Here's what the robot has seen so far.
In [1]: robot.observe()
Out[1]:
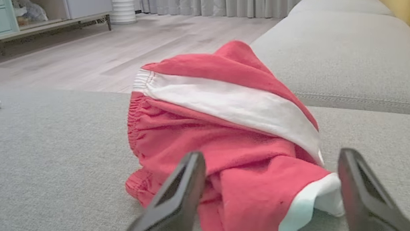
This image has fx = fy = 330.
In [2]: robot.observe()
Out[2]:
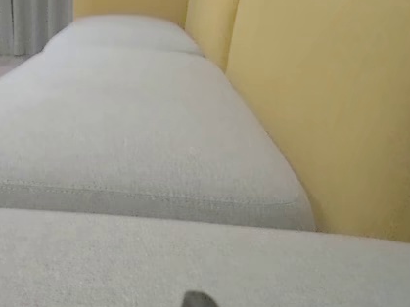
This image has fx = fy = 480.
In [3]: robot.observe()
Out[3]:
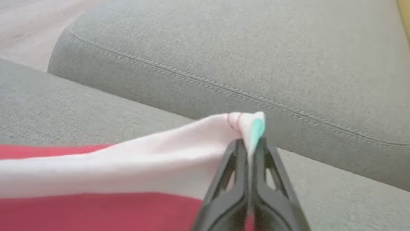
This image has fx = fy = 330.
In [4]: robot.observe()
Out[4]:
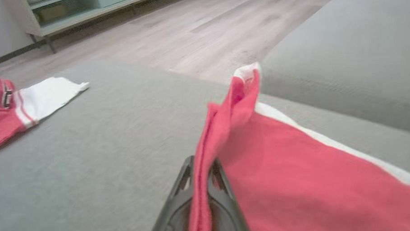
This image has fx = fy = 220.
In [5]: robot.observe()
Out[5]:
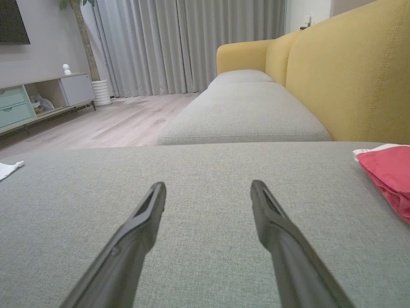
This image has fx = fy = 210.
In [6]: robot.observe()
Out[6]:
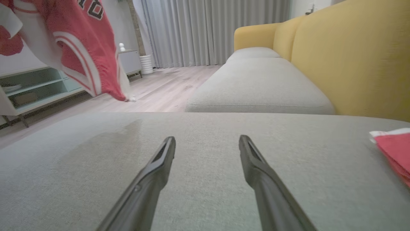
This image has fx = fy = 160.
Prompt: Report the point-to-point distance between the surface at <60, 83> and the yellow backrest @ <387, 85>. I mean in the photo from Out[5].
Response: 288.4 cm

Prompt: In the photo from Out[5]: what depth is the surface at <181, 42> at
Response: 347.8 cm

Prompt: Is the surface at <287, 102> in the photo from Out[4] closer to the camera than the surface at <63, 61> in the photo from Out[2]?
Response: yep

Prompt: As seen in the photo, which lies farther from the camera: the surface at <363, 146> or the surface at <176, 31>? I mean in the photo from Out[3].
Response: the surface at <176, 31>

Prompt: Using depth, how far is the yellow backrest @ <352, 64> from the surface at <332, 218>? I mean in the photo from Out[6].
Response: 58.5 cm

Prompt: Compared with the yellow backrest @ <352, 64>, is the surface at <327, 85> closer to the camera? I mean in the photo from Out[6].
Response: nope

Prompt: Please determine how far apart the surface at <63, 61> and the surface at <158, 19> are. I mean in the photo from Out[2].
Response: 159.7 cm

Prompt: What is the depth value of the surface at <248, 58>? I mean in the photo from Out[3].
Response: 44.8 cm

